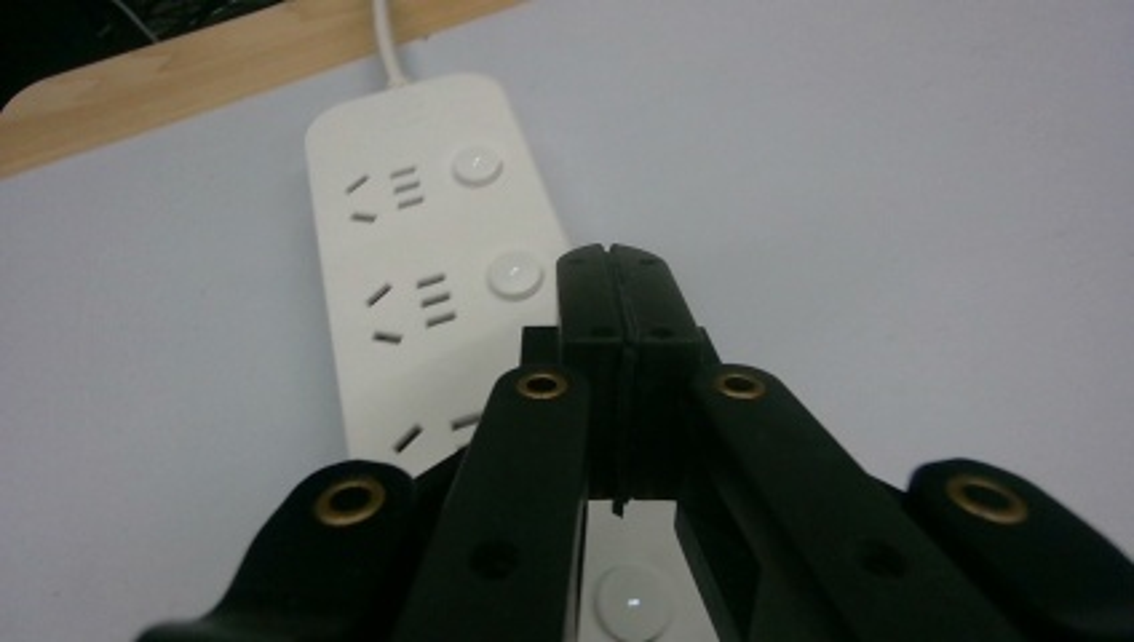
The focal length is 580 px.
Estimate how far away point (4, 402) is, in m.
0.183
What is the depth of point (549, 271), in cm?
15.7
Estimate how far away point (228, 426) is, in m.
0.174
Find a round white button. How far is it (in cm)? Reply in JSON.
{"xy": [632, 597], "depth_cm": 11.4}
